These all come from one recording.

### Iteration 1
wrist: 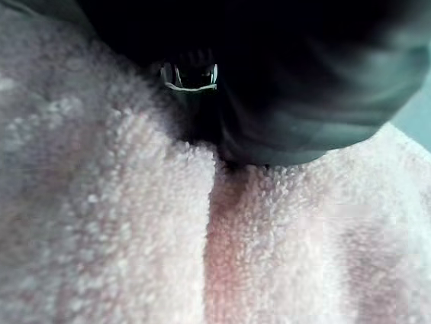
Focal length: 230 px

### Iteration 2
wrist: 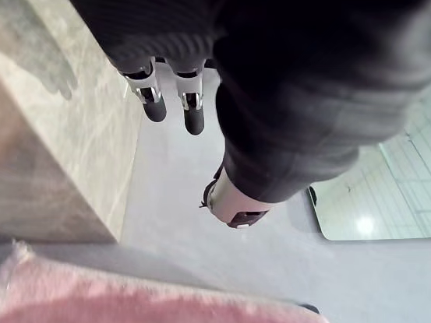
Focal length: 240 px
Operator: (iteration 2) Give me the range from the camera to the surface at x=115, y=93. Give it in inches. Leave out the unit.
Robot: 11.1
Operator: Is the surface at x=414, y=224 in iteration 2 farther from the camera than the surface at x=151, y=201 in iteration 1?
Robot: yes
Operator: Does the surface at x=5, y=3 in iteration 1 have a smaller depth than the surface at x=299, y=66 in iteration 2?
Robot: no
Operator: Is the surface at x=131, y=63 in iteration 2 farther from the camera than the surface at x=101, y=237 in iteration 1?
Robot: yes
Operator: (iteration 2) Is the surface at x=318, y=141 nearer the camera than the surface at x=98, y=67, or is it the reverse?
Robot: surface at x=318, y=141
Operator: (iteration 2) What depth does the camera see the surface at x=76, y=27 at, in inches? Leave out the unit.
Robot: 6.7
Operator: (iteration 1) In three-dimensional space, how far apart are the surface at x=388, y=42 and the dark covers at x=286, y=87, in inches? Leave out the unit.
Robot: 0.9
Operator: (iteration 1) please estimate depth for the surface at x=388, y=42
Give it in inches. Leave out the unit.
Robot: 1.8
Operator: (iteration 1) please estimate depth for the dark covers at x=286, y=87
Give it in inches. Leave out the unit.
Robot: 2.5
